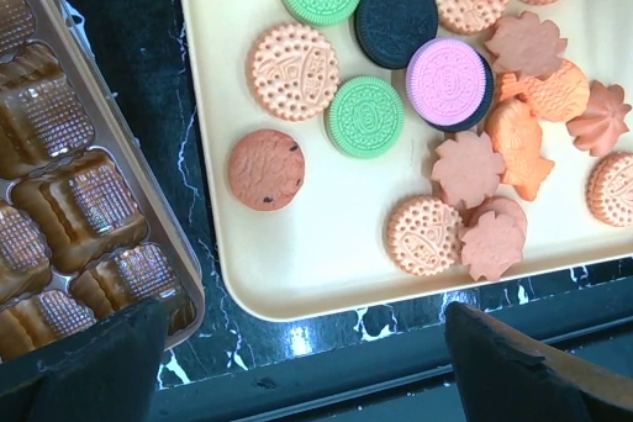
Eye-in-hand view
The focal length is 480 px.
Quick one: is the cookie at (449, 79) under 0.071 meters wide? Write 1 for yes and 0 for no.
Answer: 1
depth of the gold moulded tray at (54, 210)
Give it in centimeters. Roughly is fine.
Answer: 20 centimeters
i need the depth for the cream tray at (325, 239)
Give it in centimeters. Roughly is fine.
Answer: 28 centimeters
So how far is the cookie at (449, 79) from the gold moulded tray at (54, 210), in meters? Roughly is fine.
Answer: 0.20 meters
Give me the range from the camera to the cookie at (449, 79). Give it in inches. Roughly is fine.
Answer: 10 inches
